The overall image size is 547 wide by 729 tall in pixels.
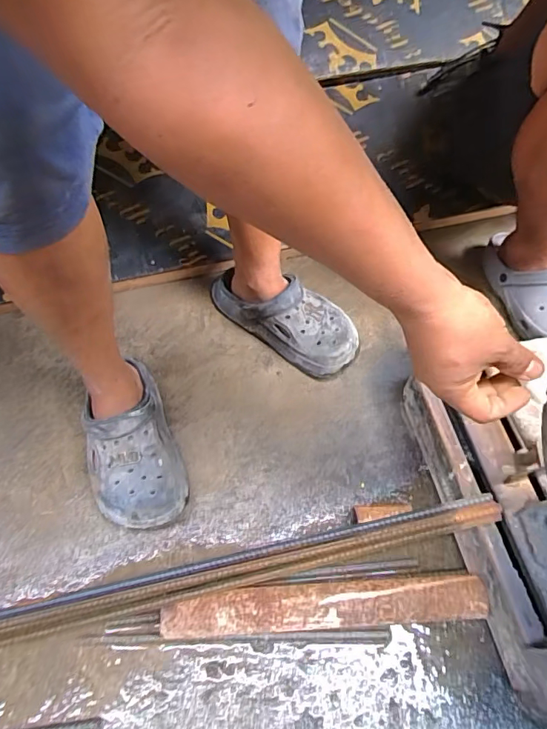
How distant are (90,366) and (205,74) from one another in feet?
1.40

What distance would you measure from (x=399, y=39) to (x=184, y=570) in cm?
105.0

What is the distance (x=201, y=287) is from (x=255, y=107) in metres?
0.64

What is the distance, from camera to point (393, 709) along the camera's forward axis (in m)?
0.53

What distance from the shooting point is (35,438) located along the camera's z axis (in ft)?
2.35

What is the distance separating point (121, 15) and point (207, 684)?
0.63 meters

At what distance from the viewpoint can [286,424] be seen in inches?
27.96

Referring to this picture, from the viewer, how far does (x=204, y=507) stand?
2.129ft

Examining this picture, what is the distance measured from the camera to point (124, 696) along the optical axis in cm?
54.3

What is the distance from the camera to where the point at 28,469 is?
689 millimetres

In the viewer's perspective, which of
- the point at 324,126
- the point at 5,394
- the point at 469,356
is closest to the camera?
the point at 324,126

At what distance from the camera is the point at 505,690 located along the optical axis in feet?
1.75

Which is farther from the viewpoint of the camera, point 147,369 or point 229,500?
point 147,369

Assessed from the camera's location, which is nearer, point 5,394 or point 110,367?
point 110,367

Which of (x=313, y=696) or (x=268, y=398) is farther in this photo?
(x=268, y=398)

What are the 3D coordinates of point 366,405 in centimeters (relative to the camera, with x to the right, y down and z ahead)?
(14.6, 6.5, 72.4)

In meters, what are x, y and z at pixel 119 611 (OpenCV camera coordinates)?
(-0.181, 0.291, 0.541)

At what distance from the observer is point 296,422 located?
2.333 feet

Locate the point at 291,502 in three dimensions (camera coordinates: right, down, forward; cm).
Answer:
(2.6, 19.5, 65.0)

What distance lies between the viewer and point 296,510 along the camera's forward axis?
646 millimetres

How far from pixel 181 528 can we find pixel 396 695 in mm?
329

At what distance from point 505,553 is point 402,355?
0.33m

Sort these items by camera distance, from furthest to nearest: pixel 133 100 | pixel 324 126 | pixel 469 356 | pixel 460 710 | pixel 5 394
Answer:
pixel 5 394 > pixel 460 710 > pixel 469 356 > pixel 324 126 > pixel 133 100
